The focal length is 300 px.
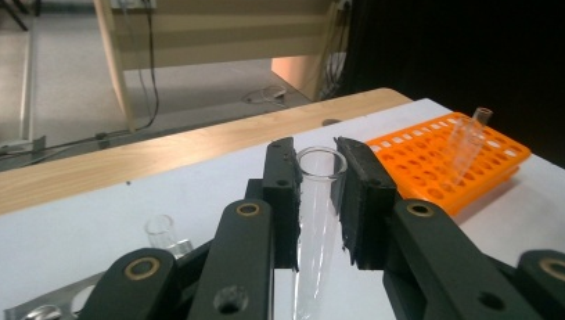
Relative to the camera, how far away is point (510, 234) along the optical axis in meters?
0.355

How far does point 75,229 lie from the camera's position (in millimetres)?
290

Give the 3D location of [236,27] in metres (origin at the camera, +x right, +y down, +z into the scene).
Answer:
(-0.237, -0.679, 1.532)

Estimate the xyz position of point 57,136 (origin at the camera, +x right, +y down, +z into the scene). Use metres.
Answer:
(-1.102, -0.115, 1.469)

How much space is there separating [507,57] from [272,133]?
38.32 inches

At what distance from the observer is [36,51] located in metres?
2.221

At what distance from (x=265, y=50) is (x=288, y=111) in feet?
4.123

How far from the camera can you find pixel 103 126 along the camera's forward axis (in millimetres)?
1583

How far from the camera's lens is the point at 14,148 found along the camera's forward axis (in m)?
1.344

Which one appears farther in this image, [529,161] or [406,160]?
[529,161]

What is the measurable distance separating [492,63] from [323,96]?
3.598 ft

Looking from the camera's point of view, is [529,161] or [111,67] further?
[111,67]

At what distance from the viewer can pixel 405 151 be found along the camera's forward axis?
381 millimetres

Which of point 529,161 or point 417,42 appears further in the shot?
point 417,42

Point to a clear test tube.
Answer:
(312, 227)

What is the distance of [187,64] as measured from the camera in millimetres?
1513

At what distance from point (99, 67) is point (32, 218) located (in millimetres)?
2263

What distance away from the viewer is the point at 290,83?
7.358 feet
